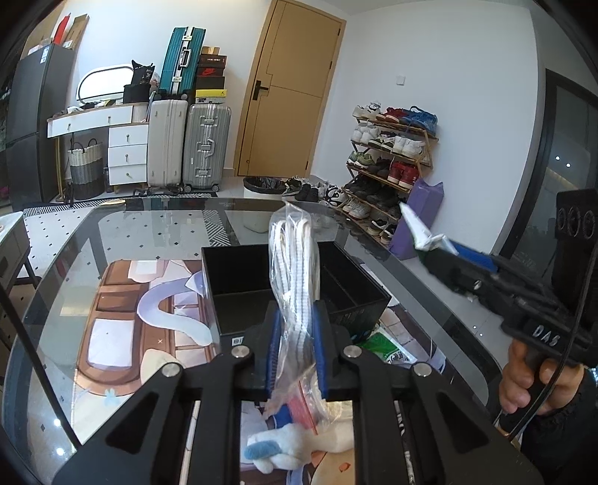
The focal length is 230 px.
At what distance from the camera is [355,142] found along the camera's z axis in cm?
170.3

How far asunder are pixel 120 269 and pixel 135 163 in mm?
1665

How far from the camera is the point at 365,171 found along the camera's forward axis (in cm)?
166.6

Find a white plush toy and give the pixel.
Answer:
(284, 448)

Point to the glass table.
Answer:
[157, 224]

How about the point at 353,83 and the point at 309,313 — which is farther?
the point at 353,83

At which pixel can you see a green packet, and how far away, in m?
(385,345), 0.249 m

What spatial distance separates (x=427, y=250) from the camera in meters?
0.130

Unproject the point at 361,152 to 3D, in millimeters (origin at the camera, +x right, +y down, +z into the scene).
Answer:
(530, -796, 1749)

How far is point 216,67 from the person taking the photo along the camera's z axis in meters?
1.372

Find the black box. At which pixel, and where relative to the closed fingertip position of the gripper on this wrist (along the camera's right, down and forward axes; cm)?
(262, 276), offset (-4.5, 0.1, 15.4)

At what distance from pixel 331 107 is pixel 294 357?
274.4 centimetres

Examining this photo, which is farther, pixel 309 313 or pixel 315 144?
pixel 315 144

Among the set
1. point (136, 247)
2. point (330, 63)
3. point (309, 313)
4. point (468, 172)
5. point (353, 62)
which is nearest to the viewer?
point (309, 313)

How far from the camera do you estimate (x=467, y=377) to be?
0.218m

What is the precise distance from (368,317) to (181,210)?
45.1cm

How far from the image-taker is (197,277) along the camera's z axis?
11.63 inches

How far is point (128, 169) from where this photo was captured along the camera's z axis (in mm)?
1374

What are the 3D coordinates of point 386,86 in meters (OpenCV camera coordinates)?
(0.795, -1.456, 1.580)

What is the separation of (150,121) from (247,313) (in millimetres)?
1774

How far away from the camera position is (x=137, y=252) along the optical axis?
1.006ft
